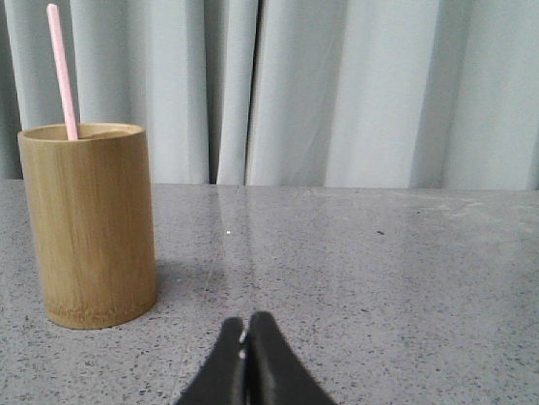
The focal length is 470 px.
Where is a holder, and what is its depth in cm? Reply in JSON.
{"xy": [88, 223], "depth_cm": 29.8}
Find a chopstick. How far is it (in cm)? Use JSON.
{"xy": [62, 69], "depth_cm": 34.2}
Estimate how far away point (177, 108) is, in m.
0.671
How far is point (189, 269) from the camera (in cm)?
41.7
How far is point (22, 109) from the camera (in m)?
0.692
